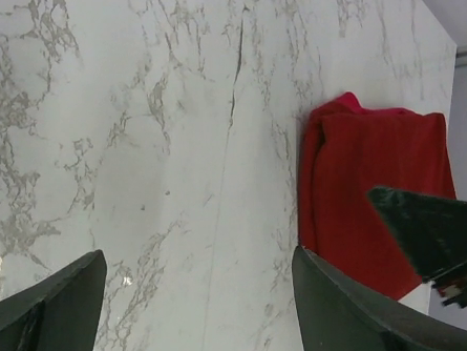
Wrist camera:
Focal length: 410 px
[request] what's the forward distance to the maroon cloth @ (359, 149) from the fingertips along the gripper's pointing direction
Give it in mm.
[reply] 218
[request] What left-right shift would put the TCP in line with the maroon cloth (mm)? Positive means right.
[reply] 156
